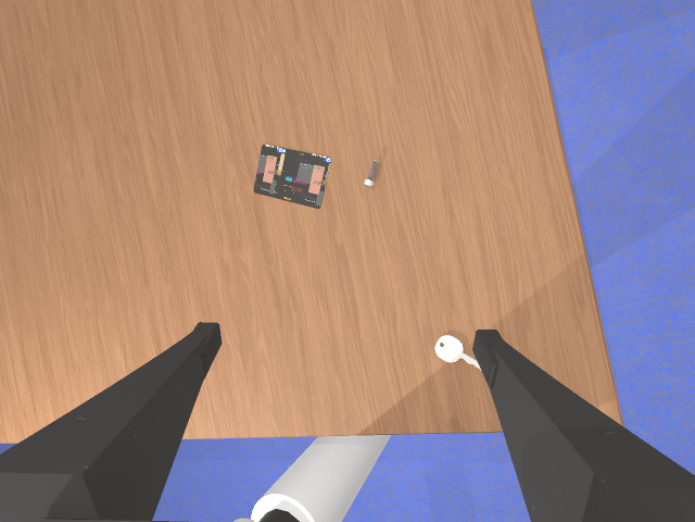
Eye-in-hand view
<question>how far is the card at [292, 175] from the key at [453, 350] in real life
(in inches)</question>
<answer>They're about 9 in apart.</answer>
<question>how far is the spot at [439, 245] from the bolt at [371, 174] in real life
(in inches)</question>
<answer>They're about 4 in apart.</answer>
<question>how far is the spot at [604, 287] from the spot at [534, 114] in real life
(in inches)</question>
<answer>They're about 32 in apart.</answer>
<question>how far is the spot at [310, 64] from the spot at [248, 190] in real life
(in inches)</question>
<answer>They're about 6 in apart.</answer>
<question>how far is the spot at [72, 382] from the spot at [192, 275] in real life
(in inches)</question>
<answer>They're about 11 in apart.</answer>
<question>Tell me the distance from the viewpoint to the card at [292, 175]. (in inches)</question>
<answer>About 16 in from the camera.</answer>
